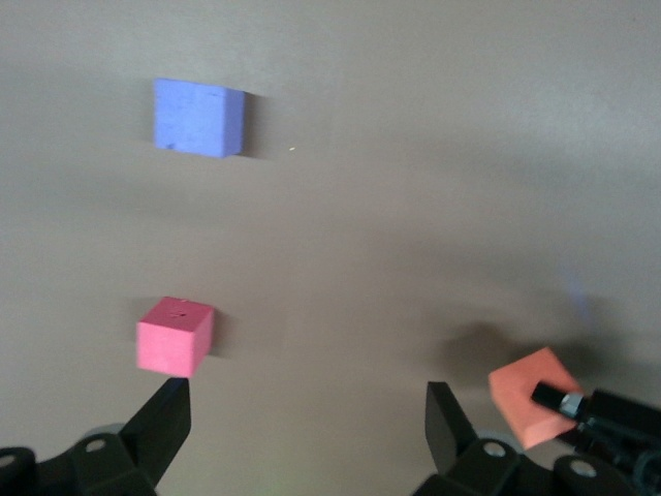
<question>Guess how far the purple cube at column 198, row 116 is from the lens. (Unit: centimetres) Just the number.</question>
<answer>34.2</answer>
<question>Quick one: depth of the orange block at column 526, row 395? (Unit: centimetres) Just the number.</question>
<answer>37.9</answer>
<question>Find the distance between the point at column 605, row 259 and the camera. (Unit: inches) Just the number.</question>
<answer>16.5</answer>
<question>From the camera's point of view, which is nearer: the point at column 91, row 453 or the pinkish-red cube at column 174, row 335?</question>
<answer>point at column 91, row 453</answer>
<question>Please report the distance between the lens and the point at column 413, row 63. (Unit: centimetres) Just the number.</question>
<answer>36.8</answer>
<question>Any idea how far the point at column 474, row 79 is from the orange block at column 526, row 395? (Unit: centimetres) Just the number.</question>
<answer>30.2</answer>
